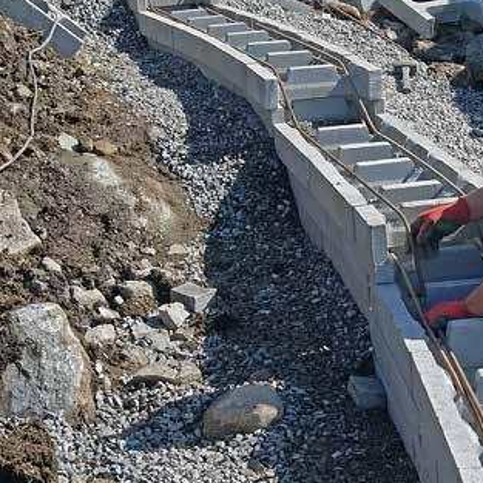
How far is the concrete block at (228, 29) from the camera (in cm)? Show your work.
Endpoints: (208, 33), (247, 27)
Physical span: about 31.9 cm
Span in pixels = sqrt((247 - 208)^2 + (33 - 27)^2) = 39 px
Focal length: about 1170 px
Distance from the camera = focal length * physical span / span in pixels = 1170 * 31.9 / 39 = 957.0 cm
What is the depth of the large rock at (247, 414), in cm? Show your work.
Endpoints: (201, 421), (283, 402)
Physical span: about 38.8 cm
Span in pixels = sqrt((283 - 201)^2 + (421 - 402)^2) = 84 px
Distance from the camera = focal length * physical span / span in pixels = 1170 * 38.8 / 84 = 540.4 cm
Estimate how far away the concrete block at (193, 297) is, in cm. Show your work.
Endpoints: (170, 291), (212, 301)
Physical span: about 23.7 cm
Span in pixels = sqrt((212 - 170)^2 + (301 - 291)^2) = 43 px
Distance from the camera = focal length * physical span / span in pixels = 1170 * 23.7 / 43 = 644.9 cm
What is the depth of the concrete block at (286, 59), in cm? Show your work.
Endpoints: (266, 61), (313, 57)
Physical span: about 33.8 cm
Span in pixels = sqrt((313 - 266)^2 + (61 - 57)^2) = 47 px
Distance from the camera = focal length * physical span / span in pixels = 1170 * 33.8 / 47 = 841.4 cm
